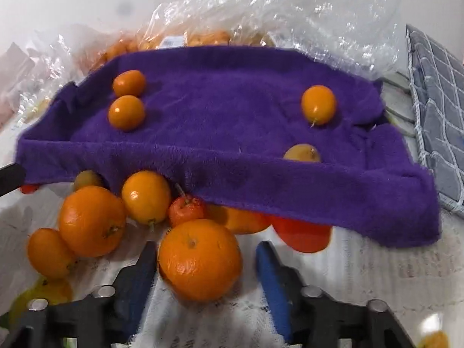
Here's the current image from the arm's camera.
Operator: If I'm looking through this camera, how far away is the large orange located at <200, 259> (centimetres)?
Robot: Approximately 9.7 centimetres
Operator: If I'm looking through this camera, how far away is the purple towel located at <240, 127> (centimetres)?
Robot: Approximately 18.9 centimetres
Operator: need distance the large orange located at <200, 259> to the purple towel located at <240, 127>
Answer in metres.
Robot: Approximately 0.127 metres
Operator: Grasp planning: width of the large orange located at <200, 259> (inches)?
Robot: Approximately 1.6 inches
